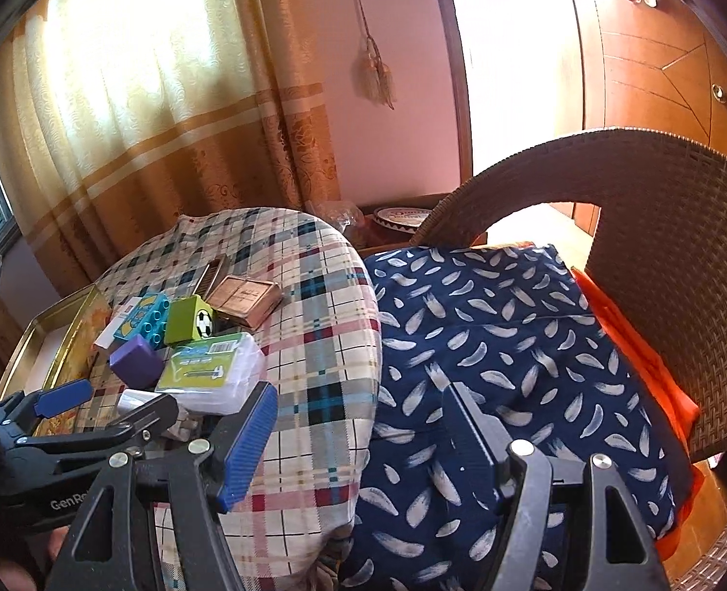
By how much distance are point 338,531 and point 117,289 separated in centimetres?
44.9

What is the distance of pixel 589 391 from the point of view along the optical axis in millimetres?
193

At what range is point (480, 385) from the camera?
0.223m

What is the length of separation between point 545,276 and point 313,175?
0.545 metres

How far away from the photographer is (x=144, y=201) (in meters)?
0.589

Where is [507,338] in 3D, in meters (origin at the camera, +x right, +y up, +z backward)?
(0.134, -0.039, -0.253)

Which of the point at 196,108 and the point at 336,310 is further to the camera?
the point at 196,108

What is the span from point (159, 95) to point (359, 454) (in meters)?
0.837

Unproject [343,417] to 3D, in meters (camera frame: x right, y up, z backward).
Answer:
(-0.010, -0.066, -0.151)

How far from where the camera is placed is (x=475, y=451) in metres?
0.073

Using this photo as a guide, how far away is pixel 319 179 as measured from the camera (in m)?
0.669

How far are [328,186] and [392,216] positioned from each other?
188 millimetres

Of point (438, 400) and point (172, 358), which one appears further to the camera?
point (438, 400)

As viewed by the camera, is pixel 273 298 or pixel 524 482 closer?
pixel 524 482

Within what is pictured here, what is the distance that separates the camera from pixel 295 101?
1.764 feet

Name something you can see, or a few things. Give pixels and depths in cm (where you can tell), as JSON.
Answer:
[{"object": "orange cloth", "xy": [647, 358]}, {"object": "wicker chair", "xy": [656, 246]}, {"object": "blue cushion", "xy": [501, 344], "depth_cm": 24.9}]

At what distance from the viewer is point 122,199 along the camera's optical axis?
1.854 ft

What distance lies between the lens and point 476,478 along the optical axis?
0.221ft
